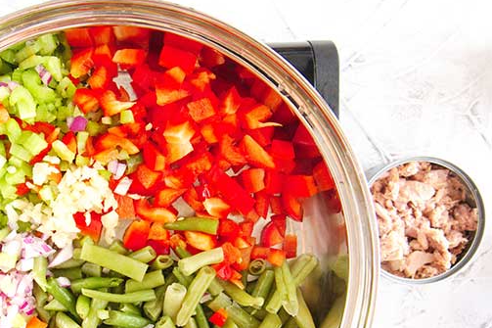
Pixel (111,290) is at a depth of 0.586 m.
In this image, the depth of the cut green bean located at (120,296) is roughly 0.577 m.
The camera sees pixel (283,289) at a depth of 0.565 m.
From the viewpoint of this photo, pixel (49,110) is 0.574 m away.
Pixel (61,273) is at a depth of 0.592 m.
